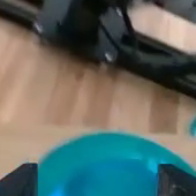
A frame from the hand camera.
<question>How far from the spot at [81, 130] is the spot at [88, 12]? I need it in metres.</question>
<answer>0.267</answer>
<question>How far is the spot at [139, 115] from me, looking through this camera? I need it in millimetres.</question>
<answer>527</answer>
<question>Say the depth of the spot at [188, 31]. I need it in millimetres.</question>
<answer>664</answer>
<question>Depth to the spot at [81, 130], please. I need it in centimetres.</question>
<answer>28.4</answer>
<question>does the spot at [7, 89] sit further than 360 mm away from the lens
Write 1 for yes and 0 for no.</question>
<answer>1</answer>
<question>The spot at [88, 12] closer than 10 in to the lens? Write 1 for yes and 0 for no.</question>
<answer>0</answer>
